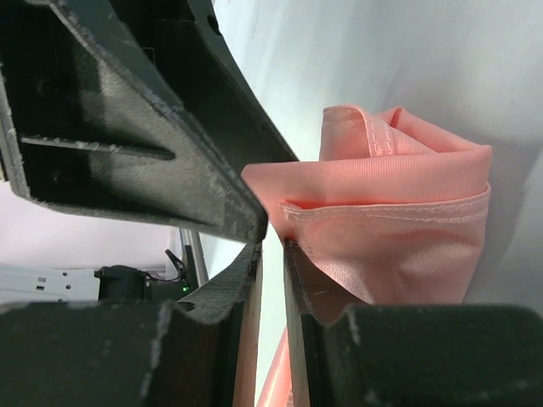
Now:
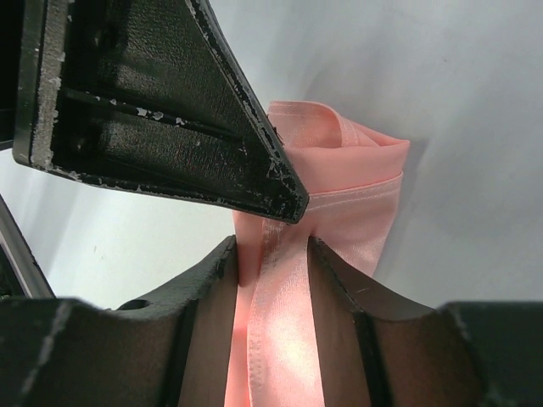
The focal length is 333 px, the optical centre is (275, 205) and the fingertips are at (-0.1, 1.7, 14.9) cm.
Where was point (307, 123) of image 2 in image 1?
[340, 131]
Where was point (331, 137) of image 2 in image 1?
[365, 146]
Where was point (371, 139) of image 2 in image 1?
[424, 145]
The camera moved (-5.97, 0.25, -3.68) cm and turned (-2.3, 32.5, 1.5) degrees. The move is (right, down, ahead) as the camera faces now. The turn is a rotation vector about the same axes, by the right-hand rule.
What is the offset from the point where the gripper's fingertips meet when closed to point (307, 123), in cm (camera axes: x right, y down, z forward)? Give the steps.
Match in image 1: (340, 131)
Lens distortion: small
Corrected for the turn = (340, 131) rotated by (2.3, -32.5, -1.5) degrees = (141, 113)
Shift in x = 141 - 307 = -166 px
Pixels from centre = 141 - 275 = -134 px
Depth = (focal length * move right - pixels from centre * move ahead) / shift = (333 * (-5.97) - (-134) * (-3.68)) / (-166) = (-1988.01 - 493.12) / (-166) = -2481.13 / (-166) = 14.9 cm
Right of the camera = (x - centre x) * depth / focal length = (307 - 275) * 14.9 / 333 = 1.4 cm
Down from the camera = (y - centre y) * depth / focal length = (123 - 205) * 14.9 / 333 = -3.7 cm
Offset = (right, down, depth) - fingertips = (1.4, -3.7, 14.9) - (-0.1, 1.7, 14.9) = (1.5, -5.4, 0.0) cm
Between the fingers? no
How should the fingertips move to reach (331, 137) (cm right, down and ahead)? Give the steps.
Match in image 1: (365, 146)
Lens distortion: small
Corrected for the turn = (365, 146) rotated by (2.3, -32.5, -1.5) degrees = (169, 131)
Shift in x = 169 - 331 = -162 px
Pixels from centre = 169 - 275 = -106 px
Depth = (focal length * move right - pixels from centre * move ahead) / shift = (333 * (-5.97) - (-106) * (-3.68)) / (-162) = (-1988.01 - 390.08) / (-162) = -2378.09 / (-162) = 14.7 cm
Right of the camera = (x - centre x) * depth / focal length = (331 - 275) * 14.7 / 333 = 2.5 cm
Down from the camera = (y - centre y) * depth / focal length = (137 - 205) * 14.7 / 333 = -3.0 cm
Offset = (right, down, depth) - fingertips = (2.5, -3.0, 14.7) - (-0.1, 1.7, 14.9) = (2.6, -4.7, -0.2) cm
Between the fingers? no
